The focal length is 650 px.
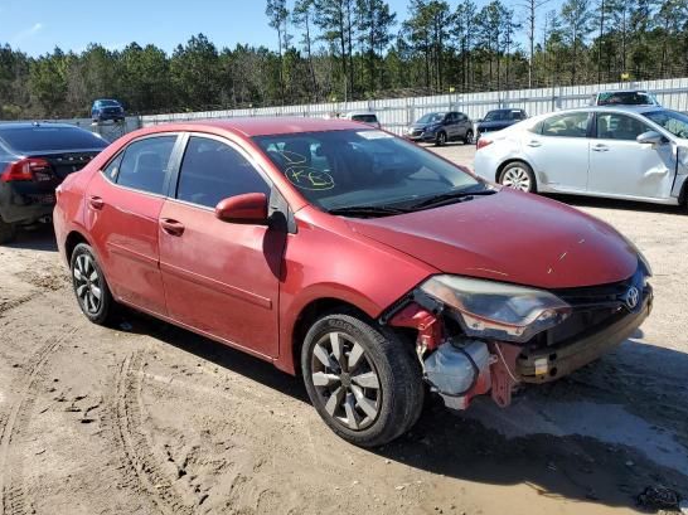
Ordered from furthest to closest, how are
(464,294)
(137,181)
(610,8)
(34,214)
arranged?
(610,8), (34,214), (137,181), (464,294)

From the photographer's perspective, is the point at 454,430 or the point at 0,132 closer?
the point at 454,430

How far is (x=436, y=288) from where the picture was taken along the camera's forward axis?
291cm

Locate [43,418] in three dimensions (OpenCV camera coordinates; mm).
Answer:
(-1803, 969, 3885)

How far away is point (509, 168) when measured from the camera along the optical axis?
10.4m

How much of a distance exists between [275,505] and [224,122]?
255 centimetres

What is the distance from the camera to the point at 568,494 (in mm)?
2879

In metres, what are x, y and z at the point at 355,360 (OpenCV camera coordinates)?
(0.06, 0.51, 3.19)

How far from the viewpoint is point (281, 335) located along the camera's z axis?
3.57m

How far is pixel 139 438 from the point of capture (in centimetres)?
359

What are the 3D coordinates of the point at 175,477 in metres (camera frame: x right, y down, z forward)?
(-0.83, 1.09, 3.19)

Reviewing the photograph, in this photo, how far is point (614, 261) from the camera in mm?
3305

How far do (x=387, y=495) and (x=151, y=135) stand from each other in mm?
3128

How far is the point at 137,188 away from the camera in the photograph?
15.3 feet

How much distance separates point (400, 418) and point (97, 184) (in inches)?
129

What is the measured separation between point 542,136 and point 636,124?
4.69 ft

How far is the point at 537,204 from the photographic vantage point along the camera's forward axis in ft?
12.9

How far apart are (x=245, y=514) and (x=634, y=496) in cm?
174

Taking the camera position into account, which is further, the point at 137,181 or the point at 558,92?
the point at 558,92

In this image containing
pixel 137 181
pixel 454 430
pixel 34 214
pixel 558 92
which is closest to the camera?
pixel 454 430

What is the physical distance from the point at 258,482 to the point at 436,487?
0.85m

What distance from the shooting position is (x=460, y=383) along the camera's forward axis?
2.85 metres
